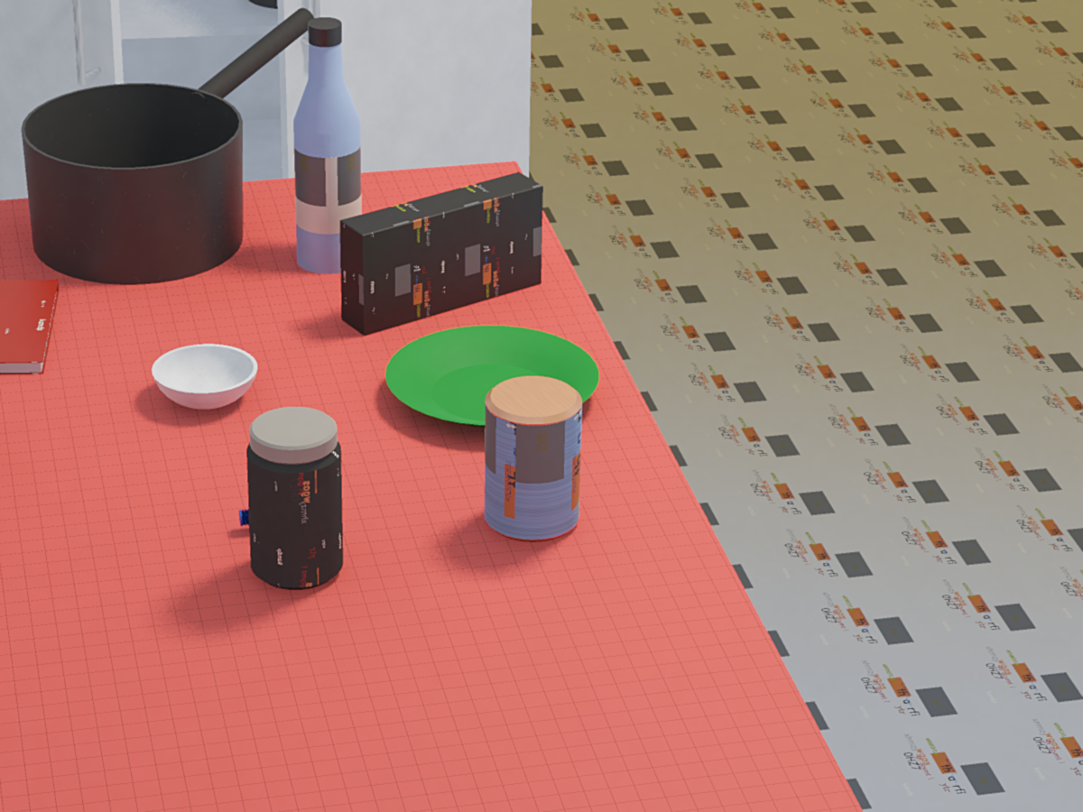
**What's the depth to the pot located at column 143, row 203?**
~2.64 m

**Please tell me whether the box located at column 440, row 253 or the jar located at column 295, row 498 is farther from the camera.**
The box

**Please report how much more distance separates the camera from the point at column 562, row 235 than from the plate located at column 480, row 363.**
~2.25 m

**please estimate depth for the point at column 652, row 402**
~4.30 m

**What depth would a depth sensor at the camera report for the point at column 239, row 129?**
~2.70 m

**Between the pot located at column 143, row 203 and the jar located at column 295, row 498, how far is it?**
~0.55 m

